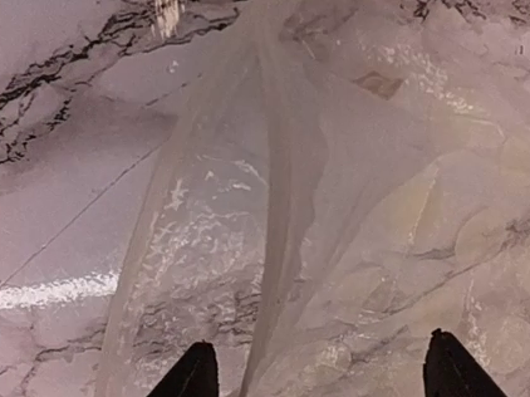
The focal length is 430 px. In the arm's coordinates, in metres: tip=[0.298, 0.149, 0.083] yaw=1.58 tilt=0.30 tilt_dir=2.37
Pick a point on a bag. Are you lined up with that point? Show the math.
Bag: at (361, 195)
Spot straight below the gripper: (275, 238)
Gap right in the image ≈ 0.034 m
Gap up in the image ≈ 0.015 m
Image right, in the arm's axes = (cos(yaw), sin(yaw)) = (cos(1.58), sin(1.58)) = (-0.009, 1.000)
Image up, in the arm's axes = (-sin(yaw), cos(yaw)) = (-1.000, -0.009)
Move = gap right · image right + gap up · image up = 0.034 · (-0.009, 1.000) + 0.015 · (-1.000, -0.009) = (-0.015, 0.034) m
New position = tip + move = (0.298, 0.149) + (-0.015, 0.034) = (0.283, 0.183) m
Distance to move = √((-0.015)² + 0.034²) = 0.037 m
Lined up (within 0.02 m)? 0.037 ≥ 0.02, so no
